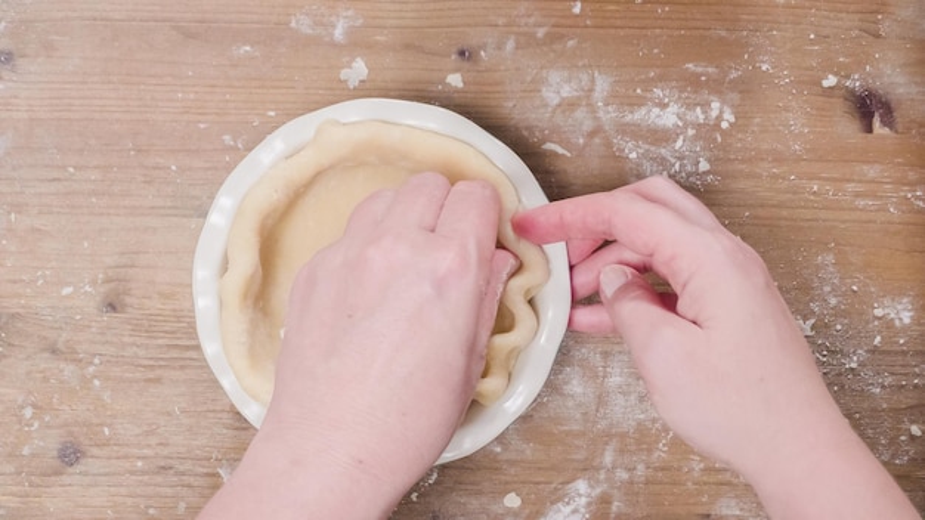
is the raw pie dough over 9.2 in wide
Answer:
no
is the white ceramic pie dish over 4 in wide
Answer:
yes
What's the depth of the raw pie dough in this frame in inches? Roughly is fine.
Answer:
25 in
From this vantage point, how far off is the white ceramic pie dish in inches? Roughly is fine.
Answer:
25 in
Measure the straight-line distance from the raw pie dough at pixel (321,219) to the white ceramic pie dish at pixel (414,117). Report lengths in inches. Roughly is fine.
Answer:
3 in
